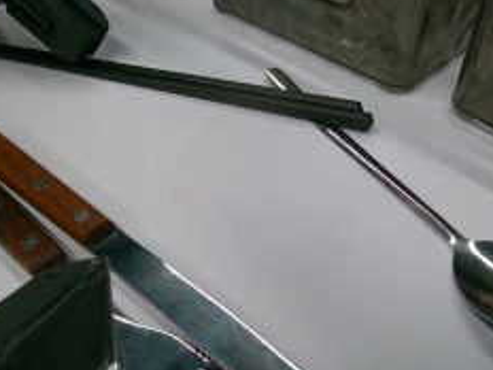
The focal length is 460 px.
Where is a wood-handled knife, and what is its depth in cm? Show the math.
Location: (219, 334)
Edge pixels: (141, 297), (168, 264)
Apparent size = √((168 − 141)² + (297 − 264)²) = 43 px
Real size ≈ 1.4 cm
Depth = focal length × real size / apparent size = 460 × 1.4 / 43 = 15.0 cm
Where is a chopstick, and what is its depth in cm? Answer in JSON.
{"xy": [326, 109], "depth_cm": 20.7}
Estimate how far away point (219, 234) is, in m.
0.171
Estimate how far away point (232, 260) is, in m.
0.163
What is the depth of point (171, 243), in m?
0.169
